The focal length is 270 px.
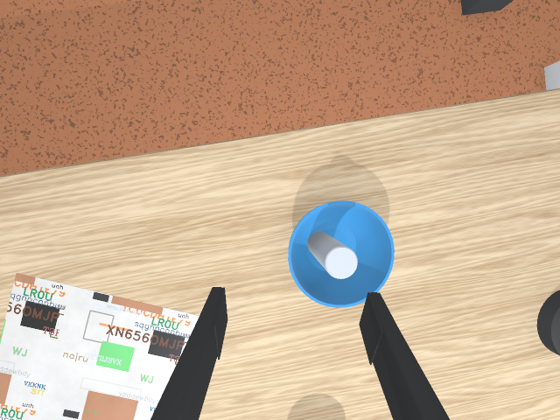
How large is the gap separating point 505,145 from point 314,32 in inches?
34.49

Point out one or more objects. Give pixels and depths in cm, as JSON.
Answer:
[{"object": "cylinder", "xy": [332, 255], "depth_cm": 22.8}, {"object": "bowl", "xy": [355, 235], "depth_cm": 31.7}]

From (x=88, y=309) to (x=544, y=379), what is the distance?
1.865 feet

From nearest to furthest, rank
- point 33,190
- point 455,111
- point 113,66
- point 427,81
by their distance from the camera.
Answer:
1. point 33,190
2. point 455,111
3. point 113,66
4. point 427,81

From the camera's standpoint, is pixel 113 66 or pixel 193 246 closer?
pixel 193 246

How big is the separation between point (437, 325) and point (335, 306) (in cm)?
15.6

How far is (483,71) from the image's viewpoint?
103.9cm

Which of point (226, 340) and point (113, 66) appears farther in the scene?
point (113, 66)

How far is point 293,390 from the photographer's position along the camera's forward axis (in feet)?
1.083

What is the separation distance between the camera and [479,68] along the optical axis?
103.7 cm

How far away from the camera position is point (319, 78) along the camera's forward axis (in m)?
0.997

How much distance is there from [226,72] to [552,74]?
1216 mm

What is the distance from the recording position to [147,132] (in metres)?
0.967

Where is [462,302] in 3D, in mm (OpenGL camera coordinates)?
(226, -114, -338)

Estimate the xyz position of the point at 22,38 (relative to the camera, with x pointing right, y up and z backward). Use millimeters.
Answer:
(-867, 578, -920)

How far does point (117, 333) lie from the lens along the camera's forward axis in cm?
31.1

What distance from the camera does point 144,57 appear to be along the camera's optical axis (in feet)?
3.119

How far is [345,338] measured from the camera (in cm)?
33.0
